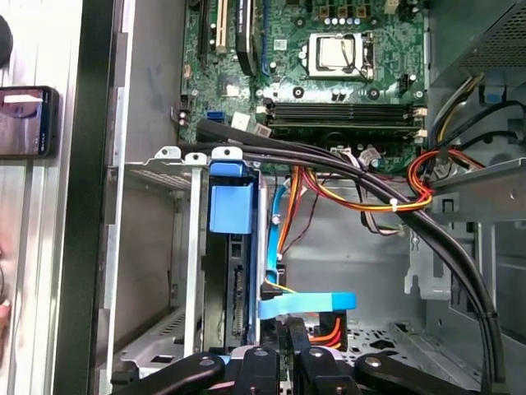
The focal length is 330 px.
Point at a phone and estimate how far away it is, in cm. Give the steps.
Position in the image: (28, 107)
Opposite edges: (29, 86), (29, 157)
Span in pixels = 157 - 86 = 71 px
Physical span ~ 7.8 cm
Depth = focal length * physical span / span in pixels = 330 * 7.8 / 71 = 36.3 cm
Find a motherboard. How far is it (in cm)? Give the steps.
Position in the image: (324, 73)
Opposite edges: (182, 80), (425, 86)
Span in pixels = sqrt((425 - 182)**2 + (86 - 80)**2) = 243 px
Physical span ~ 24.4 cm
Depth = focal length * physical span / span in pixels = 330 * 24.4 / 243 = 33.1 cm
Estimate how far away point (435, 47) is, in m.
0.319
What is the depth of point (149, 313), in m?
0.264
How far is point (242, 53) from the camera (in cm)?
26.8
